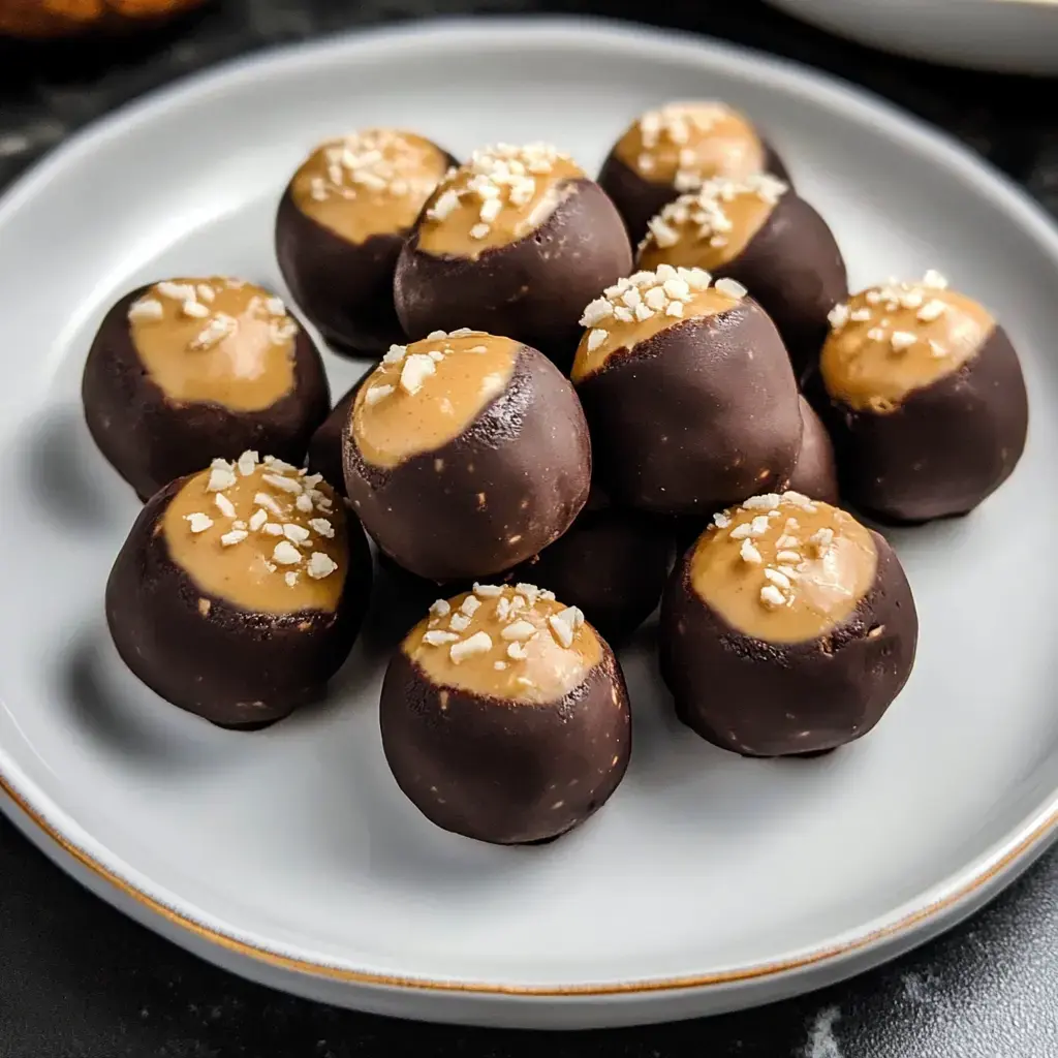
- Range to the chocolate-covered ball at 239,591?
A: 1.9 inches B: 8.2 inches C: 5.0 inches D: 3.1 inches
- B
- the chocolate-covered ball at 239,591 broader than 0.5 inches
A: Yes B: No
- A
